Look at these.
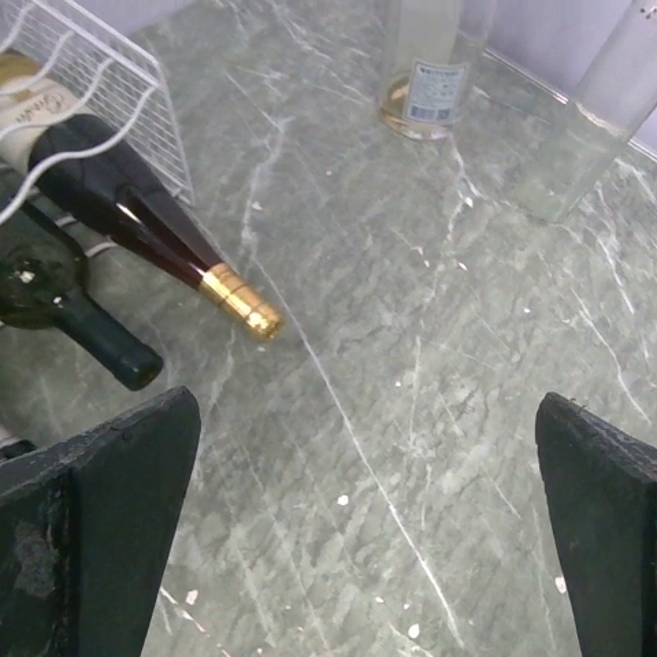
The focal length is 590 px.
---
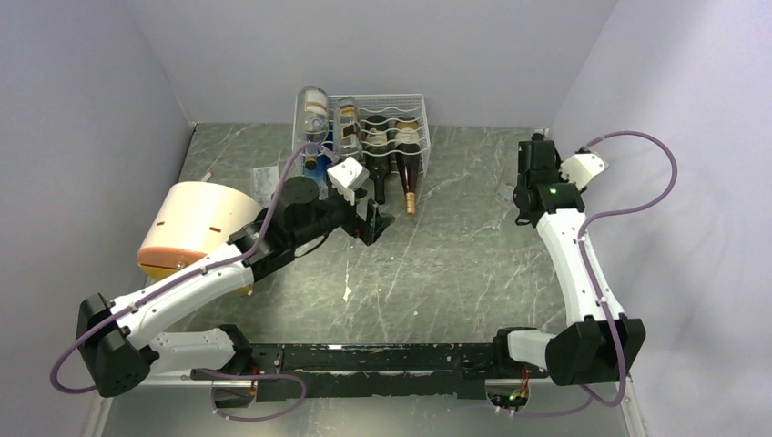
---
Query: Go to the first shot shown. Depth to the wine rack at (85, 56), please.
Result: 42.5 cm
